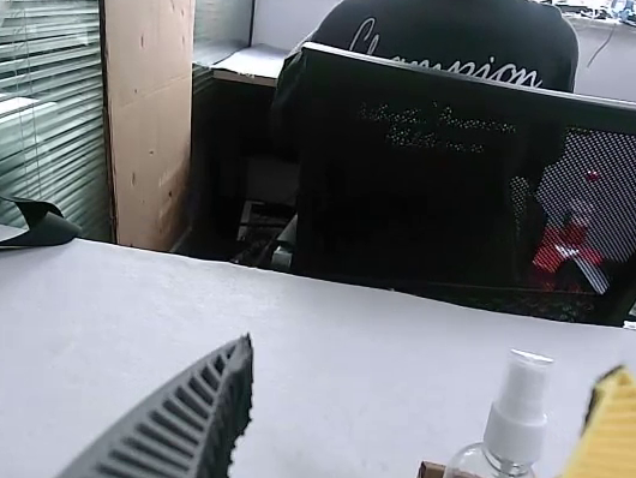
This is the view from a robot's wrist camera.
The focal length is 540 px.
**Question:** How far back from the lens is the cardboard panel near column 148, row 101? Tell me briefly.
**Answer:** 115.3 cm.

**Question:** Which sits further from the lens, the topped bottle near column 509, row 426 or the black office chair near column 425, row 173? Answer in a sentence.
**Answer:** The farther one is the black office chair.

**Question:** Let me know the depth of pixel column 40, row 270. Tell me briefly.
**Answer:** 48.4 cm or so.

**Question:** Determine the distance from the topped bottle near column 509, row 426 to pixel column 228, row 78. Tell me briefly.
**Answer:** Somewhere around 153.2 cm.

